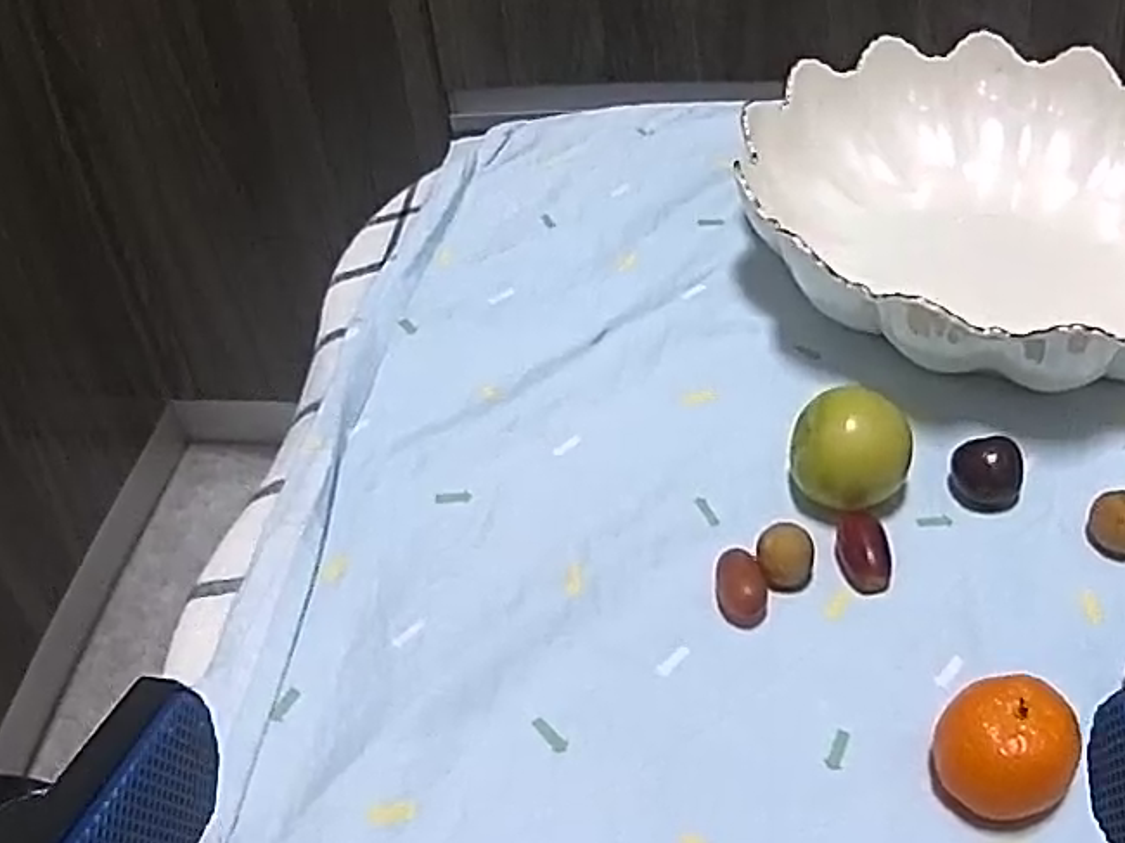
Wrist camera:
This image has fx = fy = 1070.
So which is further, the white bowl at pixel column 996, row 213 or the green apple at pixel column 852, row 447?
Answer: the white bowl
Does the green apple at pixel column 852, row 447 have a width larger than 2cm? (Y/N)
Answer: Y
